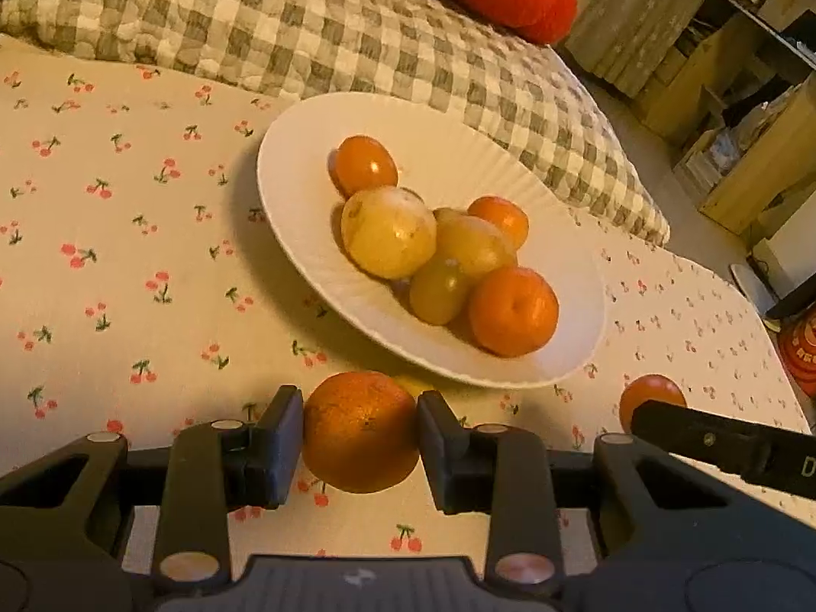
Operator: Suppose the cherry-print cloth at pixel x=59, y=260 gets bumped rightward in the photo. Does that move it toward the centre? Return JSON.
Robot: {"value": "yes"}
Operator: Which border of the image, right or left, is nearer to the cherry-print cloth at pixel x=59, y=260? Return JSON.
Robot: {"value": "left"}
